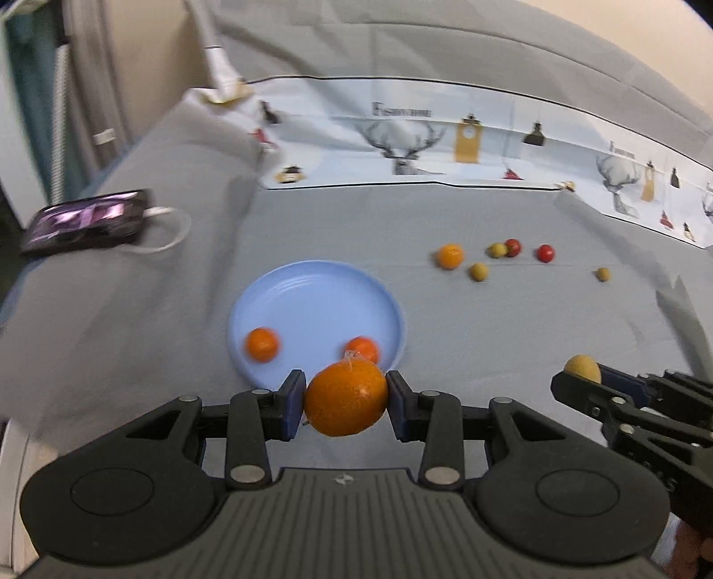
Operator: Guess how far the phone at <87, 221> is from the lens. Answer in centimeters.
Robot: The depth is 25.1 cm.
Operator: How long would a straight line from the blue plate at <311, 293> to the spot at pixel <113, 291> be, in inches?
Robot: Close to 9.4 in.
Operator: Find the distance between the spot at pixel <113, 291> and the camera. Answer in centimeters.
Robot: 23.6 cm.
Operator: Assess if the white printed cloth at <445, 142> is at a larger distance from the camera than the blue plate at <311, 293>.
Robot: yes
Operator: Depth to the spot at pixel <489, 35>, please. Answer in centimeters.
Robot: I'd say 47.5 cm.
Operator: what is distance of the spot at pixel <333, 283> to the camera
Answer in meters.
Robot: Approximately 0.426 m.
